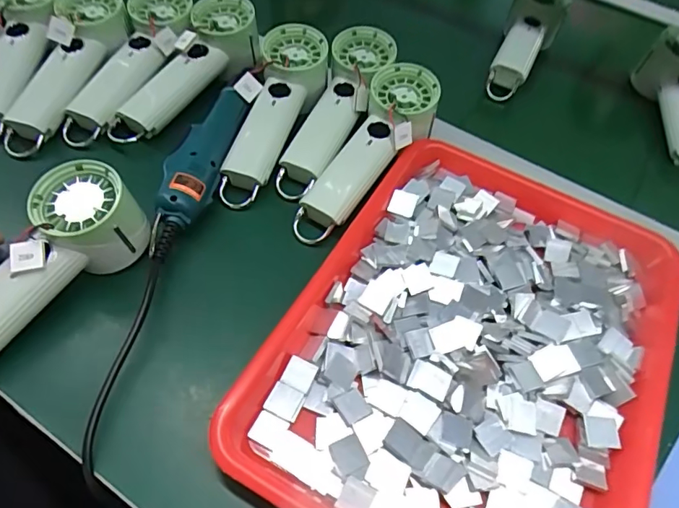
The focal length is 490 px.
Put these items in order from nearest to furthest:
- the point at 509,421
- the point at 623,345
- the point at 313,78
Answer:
the point at 509,421, the point at 623,345, the point at 313,78

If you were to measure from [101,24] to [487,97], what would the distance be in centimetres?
41.4

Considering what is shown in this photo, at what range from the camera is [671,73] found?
546mm

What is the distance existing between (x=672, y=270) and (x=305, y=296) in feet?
0.96

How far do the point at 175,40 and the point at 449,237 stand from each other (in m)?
0.32

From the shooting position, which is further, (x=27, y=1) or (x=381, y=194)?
(x=27, y=1)

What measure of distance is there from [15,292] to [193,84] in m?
0.26

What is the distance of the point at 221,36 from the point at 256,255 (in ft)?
0.78

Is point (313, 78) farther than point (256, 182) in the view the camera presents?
Yes

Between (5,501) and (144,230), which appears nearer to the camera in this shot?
(144,230)

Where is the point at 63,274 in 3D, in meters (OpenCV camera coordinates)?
(-0.197, 0.015, 0.350)

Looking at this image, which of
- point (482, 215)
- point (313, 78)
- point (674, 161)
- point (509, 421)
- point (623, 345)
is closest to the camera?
point (509, 421)

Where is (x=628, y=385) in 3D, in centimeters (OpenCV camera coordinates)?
(20.1, 9.2, 34.2)

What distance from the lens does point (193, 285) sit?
0.37 meters

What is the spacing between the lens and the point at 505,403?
1.090ft

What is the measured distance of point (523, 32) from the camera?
56.9 cm

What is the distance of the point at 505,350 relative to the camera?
0.35 meters

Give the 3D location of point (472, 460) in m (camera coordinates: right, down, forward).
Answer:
(0.084, 0.130, 0.310)

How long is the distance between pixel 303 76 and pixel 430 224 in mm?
188

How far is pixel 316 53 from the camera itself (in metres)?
0.48

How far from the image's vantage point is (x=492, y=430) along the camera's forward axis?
321mm

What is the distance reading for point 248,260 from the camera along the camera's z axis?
38.9 cm

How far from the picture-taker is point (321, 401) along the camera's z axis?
1.069 feet
